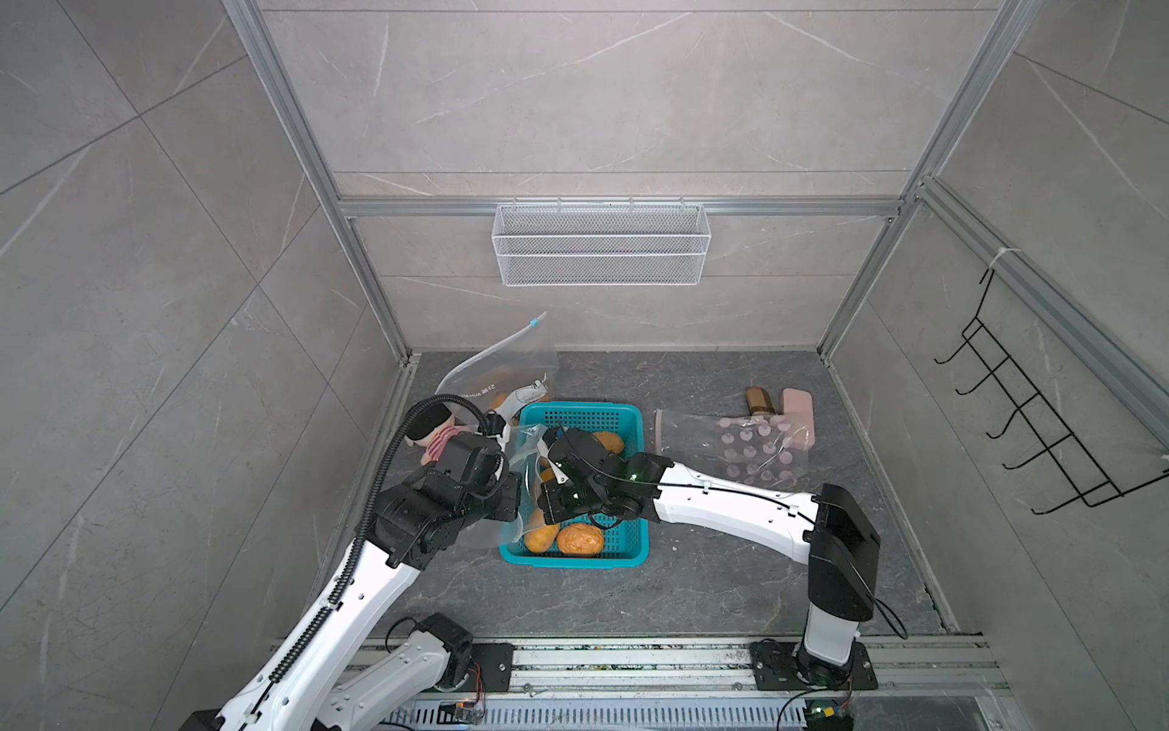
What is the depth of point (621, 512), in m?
0.575
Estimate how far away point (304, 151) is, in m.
0.827
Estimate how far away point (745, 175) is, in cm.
90.5
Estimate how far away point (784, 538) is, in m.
0.470
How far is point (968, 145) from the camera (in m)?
0.824
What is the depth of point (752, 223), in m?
1.001
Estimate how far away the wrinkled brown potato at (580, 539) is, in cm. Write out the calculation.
Edges: (555, 539), (604, 539)
Actual size ≈ 9.3 cm
Size in pixels = 604 - 555 = 49 px
Focal length ≈ 440 px
Distance from the camera = focal length × actual size / size in pixels = 440 × 9.3 / 49 = 83.5 cm
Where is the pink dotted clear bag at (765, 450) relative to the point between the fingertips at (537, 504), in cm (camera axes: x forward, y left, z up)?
17.2, -46.7, 7.0
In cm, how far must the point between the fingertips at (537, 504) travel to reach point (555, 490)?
10.3
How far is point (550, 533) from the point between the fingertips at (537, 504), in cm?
11.0
